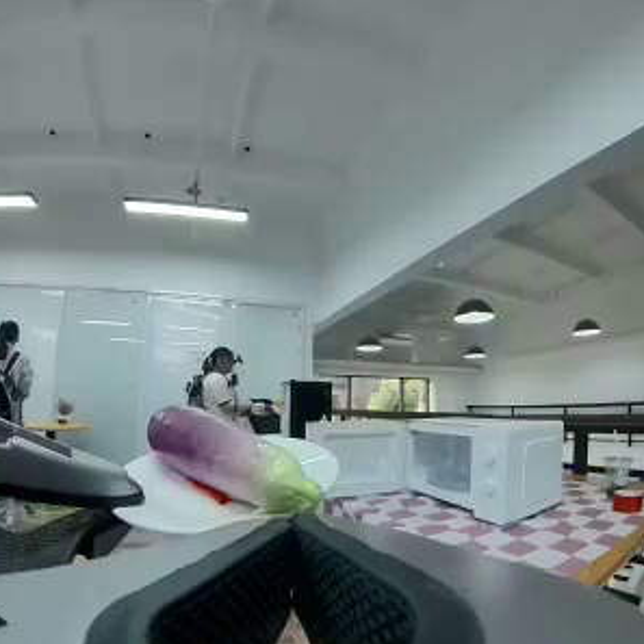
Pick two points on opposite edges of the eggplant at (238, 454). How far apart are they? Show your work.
Real span: about 3.9 cm
Opposite edges: (220, 493), (250, 432)
Span in the image = sqrt((250 - 220)^2 + (493 - 432)^2) = 68 px
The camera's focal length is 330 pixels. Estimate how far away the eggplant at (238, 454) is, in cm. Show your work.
Distance from the camera = focal length * real span / span in the image = 330 * 3.9 / 68 = 18.9 cm
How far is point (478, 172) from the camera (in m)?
1.77
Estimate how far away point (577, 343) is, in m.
4.39
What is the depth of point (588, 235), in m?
3.49
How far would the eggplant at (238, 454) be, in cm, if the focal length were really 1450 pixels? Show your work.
Distance from the camera = focal length * real span / span in the image = 1450 * 3.9 / 68 = 83.2 cm
